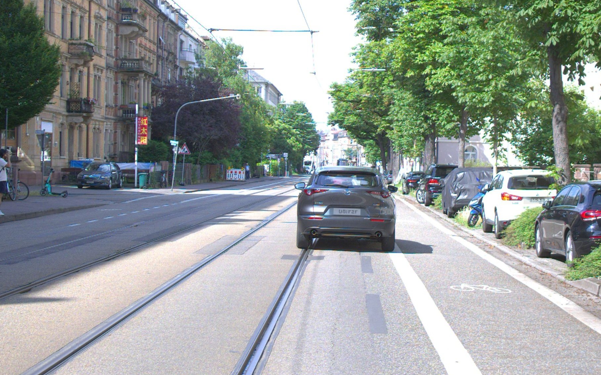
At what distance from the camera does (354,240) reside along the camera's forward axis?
20448 millimetres

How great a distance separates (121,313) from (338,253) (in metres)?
8.63

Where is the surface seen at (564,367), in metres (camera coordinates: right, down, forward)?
(2.09, 1.41, 8.98)

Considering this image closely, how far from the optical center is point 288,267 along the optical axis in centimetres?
1667

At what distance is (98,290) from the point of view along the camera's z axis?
43.1 feet

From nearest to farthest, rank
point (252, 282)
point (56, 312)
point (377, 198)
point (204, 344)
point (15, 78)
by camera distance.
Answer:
point (204, 344)
point (56, 312)
point (252, 282)
point (377, 198)
point (15, 78)

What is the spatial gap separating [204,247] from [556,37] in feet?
26.5

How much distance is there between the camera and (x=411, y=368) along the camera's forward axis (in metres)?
8.49

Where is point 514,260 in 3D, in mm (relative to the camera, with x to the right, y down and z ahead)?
(3821, 1298, 20245)

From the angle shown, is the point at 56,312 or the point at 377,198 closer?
the point at 56,312

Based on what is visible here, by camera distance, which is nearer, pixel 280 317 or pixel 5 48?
pixel 280 317

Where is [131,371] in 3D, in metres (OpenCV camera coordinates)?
(-1.24, 1.34, 8.27)

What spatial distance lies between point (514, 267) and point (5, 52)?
3376 centimetres

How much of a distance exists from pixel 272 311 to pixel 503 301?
10.5 ft

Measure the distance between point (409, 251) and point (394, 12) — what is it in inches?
1284

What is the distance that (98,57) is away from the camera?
234 ft

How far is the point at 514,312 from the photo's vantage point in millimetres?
12340

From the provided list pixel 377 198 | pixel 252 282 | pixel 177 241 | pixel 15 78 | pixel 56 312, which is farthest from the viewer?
pixel 15 78

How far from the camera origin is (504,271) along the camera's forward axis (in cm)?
1760

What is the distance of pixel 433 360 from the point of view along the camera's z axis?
888 centimetres

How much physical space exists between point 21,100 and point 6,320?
3839 centimetres

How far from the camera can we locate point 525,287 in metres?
15.3

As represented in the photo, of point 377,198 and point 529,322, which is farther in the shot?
point 377,198
